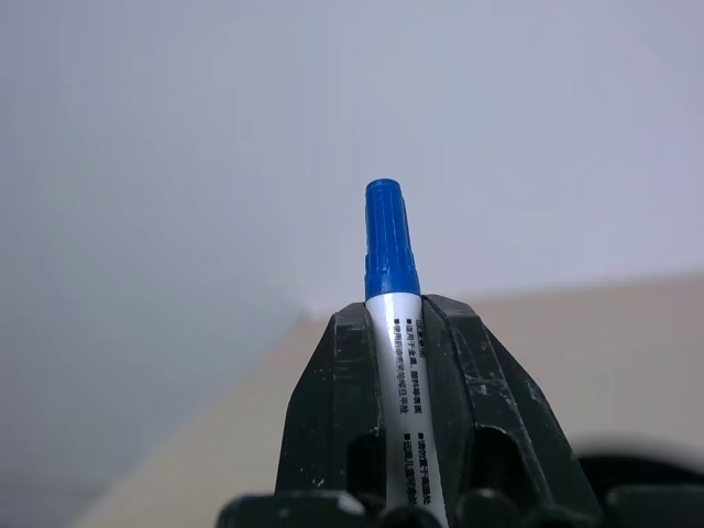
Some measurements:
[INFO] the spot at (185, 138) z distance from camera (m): 0.782
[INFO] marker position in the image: (393, 331)
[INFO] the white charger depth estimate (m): white charger not visible
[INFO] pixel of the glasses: no glasses in view
